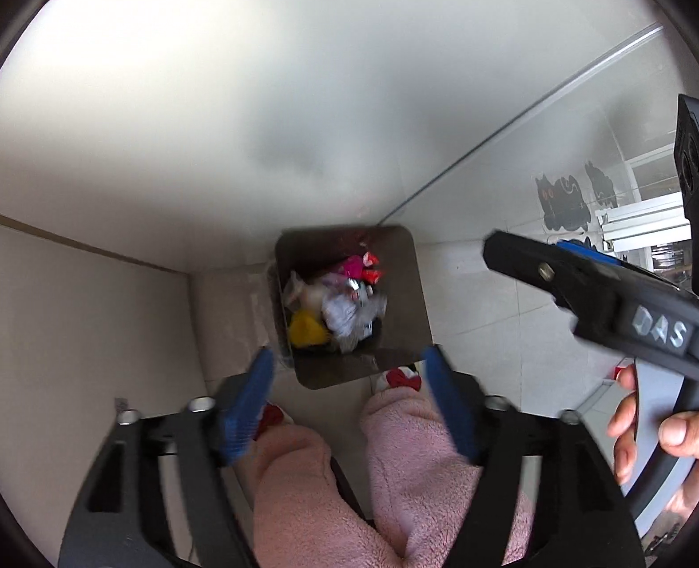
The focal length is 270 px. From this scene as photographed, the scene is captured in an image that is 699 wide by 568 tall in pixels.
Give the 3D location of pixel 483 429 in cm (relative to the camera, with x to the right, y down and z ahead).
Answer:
(3.9, 4.2, 6.4)

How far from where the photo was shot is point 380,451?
1.404 ft

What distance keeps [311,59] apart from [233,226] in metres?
0.244

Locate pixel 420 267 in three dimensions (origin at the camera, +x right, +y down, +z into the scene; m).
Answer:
(0.197, -0.046, 0.738)

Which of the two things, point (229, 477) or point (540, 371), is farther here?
point (540, 371)

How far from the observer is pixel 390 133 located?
14.8 centimetres

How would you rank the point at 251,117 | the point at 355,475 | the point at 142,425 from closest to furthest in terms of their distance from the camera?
the point at 142,425 → the point at 251,117 → the point at 355,475

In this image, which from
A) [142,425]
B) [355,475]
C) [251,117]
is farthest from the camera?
[355,475]

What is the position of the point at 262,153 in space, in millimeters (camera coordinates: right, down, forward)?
(-53, -80, 148)

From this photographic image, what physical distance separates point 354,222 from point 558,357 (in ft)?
3.698

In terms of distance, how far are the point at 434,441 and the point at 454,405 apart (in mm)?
378

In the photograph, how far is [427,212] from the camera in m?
0.367

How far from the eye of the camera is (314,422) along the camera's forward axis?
644 millimetres

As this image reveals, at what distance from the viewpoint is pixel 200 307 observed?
57.8cm

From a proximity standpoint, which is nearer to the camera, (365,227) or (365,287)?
(365,227)

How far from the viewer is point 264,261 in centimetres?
59.7

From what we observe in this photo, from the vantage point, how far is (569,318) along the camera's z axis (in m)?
0.925

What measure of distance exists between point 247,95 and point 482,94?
0.380ft

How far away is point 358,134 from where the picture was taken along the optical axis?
0.476 feet

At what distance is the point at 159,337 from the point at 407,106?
47.2cm

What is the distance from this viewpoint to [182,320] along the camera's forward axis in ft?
1.647

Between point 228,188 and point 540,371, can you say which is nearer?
point 228,188

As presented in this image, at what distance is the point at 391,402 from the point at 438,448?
240 millimetres
